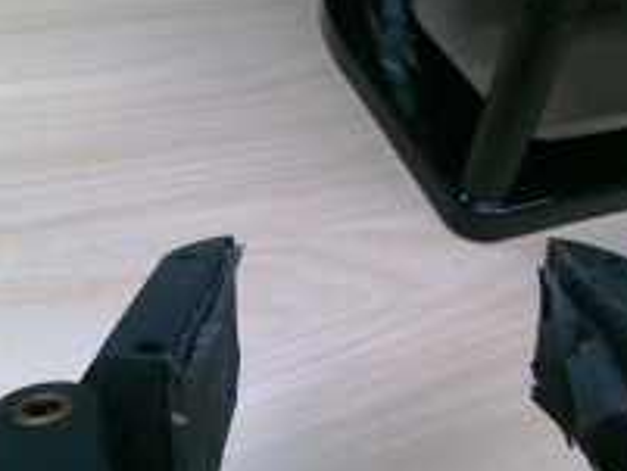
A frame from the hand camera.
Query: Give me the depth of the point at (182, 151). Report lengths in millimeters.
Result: 241 millimetres
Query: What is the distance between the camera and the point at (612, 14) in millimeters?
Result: 340 millimetres
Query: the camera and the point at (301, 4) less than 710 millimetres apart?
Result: yes
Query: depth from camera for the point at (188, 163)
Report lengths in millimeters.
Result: 237 millimetres
